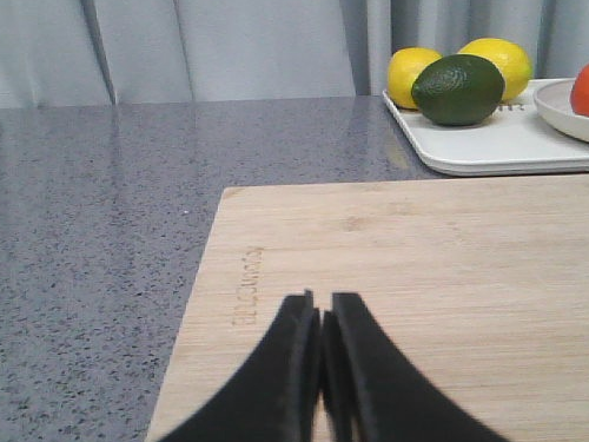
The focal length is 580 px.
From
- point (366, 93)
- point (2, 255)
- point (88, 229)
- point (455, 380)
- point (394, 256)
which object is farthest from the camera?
point (366, 93)

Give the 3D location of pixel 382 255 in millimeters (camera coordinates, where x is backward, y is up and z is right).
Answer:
(-292, -17, 45)

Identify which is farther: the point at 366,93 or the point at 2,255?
the point at 366,93

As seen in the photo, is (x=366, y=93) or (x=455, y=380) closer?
(x=455, y=380)

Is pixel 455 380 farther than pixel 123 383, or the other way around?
pixel 123 383

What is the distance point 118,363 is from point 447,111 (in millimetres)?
373

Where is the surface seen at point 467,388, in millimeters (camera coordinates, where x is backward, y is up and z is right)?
(-203, -58, 60)

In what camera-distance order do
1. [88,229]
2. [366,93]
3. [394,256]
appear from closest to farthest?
[394,256] < [88,229] < [366,93]

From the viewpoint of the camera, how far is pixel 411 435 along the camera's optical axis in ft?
0.228

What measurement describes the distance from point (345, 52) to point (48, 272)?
1.473 ft

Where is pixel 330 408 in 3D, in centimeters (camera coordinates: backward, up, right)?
(-10.8, -3.4, 0.7)

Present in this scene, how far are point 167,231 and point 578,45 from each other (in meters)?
0.579

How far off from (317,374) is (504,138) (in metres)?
0.441

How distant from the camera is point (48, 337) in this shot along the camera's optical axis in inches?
10.68

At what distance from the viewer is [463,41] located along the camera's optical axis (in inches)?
27.73

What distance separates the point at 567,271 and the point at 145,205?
27.2cm

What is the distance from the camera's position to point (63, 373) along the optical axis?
0.248 meters

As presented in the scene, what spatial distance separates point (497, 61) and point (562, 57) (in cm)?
18.5

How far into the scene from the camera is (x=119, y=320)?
0.922 ft

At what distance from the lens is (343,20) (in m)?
0.654

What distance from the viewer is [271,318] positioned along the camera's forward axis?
24.4 centimetres

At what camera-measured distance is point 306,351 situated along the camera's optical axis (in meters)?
0.101

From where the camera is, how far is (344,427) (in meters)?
0.094
